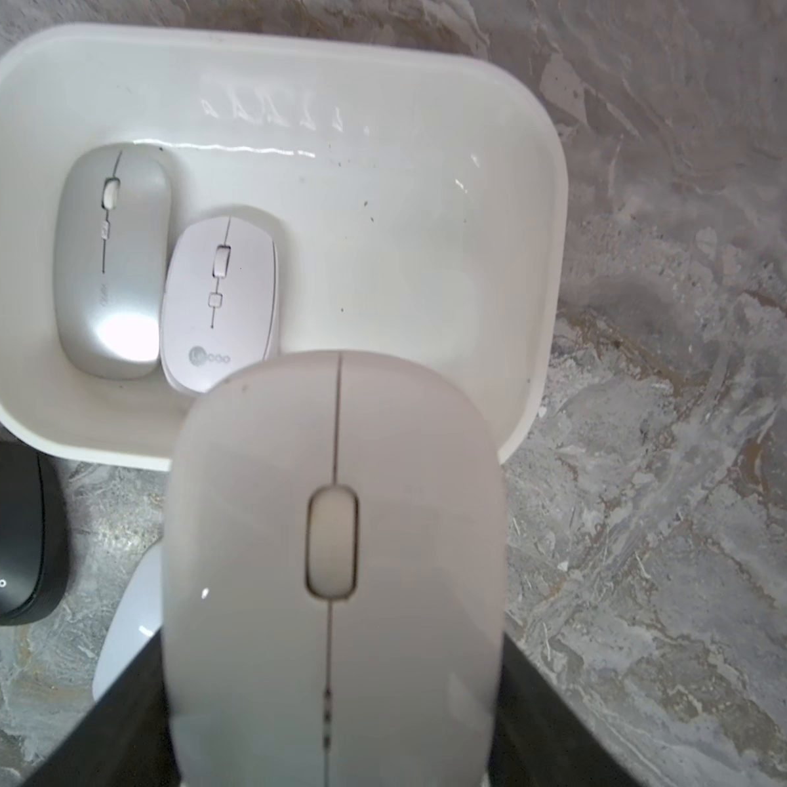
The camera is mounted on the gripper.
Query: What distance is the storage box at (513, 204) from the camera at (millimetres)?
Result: Around 207 mm
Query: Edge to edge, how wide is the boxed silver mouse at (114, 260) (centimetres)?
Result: Around 5.6 cm
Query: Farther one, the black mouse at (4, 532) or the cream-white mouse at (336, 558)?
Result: The black mouse
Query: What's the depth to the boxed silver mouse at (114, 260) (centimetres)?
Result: Around 22.4 cm
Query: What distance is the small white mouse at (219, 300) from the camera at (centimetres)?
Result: Around 21.8 cm
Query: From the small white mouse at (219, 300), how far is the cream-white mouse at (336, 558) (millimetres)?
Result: Around 173 mm
